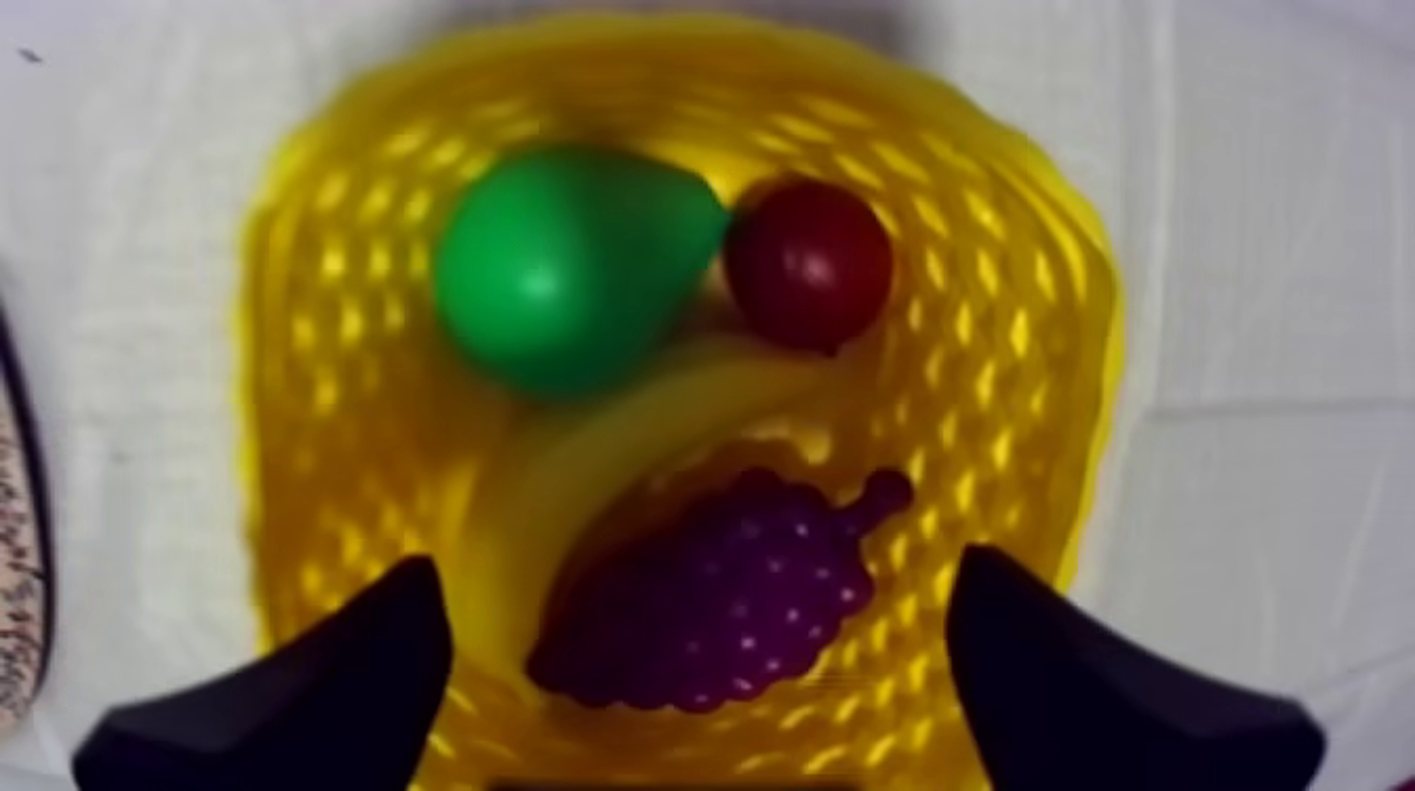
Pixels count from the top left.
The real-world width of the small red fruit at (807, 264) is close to 4.5 cm.
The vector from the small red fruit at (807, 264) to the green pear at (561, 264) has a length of 6.5 cm.
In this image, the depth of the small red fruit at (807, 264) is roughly 21.2 cm.
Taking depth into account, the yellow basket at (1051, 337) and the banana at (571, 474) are 13.3 cm apart.
